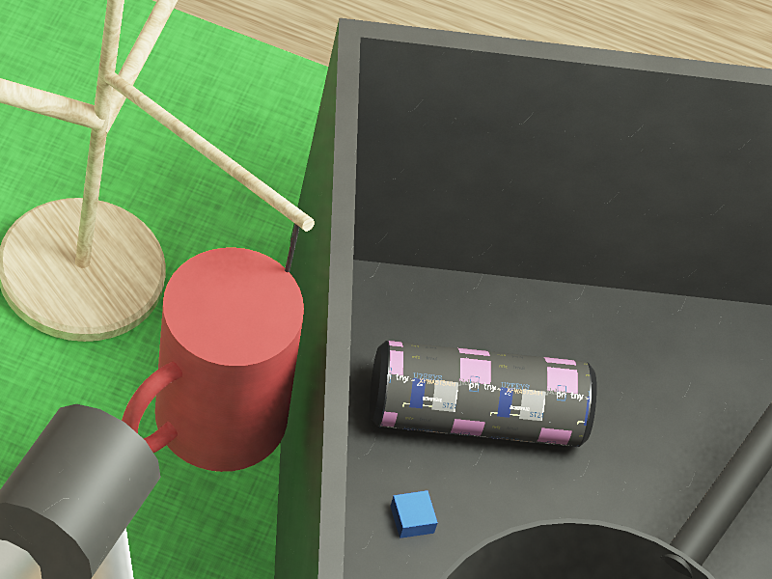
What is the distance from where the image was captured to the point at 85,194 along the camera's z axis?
1810 mm

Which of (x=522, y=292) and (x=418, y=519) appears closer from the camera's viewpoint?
(x=418, y=519)

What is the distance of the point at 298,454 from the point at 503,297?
0.264 metres

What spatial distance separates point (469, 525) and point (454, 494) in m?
0.023

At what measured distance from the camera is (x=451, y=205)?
1871mm

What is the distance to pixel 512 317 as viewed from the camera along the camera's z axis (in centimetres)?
191.3

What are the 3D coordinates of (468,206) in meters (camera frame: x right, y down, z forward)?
(0.052, -0.052, 1.871)

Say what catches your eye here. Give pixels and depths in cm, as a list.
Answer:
- can (482, 394): 181.5 cm

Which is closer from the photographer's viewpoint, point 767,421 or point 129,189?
point 767,421

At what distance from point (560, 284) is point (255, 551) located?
0.952ft

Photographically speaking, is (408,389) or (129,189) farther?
(129,189)

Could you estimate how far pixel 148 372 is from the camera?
1.848 m

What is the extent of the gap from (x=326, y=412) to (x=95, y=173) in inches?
11.17

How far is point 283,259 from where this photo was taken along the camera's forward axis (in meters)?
1.915

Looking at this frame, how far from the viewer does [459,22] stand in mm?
3035

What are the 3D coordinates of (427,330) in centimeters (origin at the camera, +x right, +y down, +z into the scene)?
(2.6, 2.6, 189.6)

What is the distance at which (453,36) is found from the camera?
1.754 metres

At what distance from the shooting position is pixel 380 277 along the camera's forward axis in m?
1.914
